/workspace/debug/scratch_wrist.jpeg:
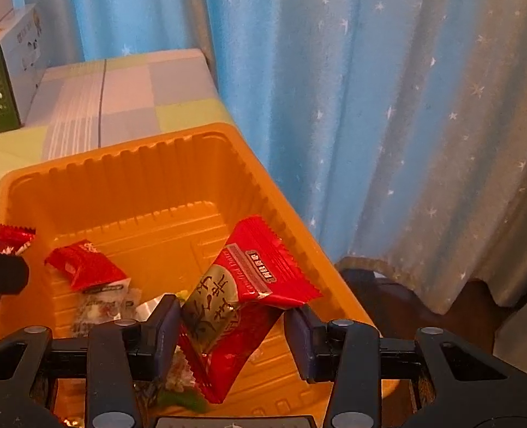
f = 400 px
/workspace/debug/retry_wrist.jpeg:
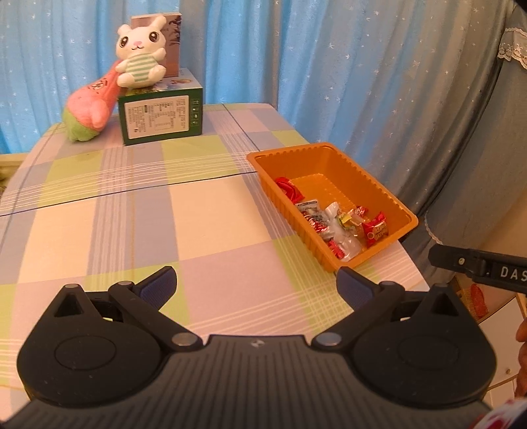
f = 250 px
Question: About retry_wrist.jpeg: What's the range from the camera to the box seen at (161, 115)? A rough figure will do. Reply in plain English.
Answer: 52 cm.

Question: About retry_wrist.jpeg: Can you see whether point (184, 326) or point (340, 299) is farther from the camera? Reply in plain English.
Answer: Point (340, 299), it's more distant.

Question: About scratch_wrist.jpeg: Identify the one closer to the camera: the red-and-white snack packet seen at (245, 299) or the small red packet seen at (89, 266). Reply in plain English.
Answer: The red-and-white snack packet is closer to the camera.

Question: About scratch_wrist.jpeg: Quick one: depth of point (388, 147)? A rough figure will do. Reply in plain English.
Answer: 94 cm.

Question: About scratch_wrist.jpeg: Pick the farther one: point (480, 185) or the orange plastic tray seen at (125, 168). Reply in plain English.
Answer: Point (480, 185) is further.

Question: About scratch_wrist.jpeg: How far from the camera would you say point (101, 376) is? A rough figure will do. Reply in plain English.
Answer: Roughly 7 cm.

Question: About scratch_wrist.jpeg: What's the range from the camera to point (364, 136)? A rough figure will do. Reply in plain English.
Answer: It's roughly 90 cm from the lens.

